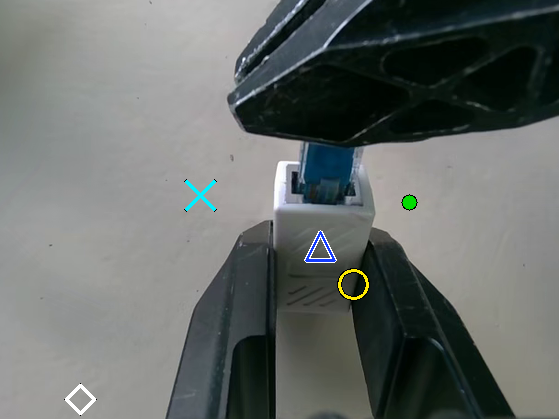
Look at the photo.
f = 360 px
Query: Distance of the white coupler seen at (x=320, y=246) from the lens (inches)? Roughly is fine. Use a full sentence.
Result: The distance between the lens and the white coupler seen at (x=320, y=246) is 3in.
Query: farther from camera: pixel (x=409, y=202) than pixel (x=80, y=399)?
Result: yes
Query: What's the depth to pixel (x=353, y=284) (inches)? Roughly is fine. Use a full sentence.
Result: Pixel (x=353, y=284) lies at roughly 3in from the camera.
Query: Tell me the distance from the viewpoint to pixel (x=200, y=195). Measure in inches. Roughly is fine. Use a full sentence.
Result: The distance from the camera to pixel (x=200, y=195) is 5in.
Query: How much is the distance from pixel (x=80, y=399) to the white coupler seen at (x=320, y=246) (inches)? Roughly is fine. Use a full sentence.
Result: Pixel (x=80, y=399) and the white coupler seen at (x=320, y=246) are 3in apart.
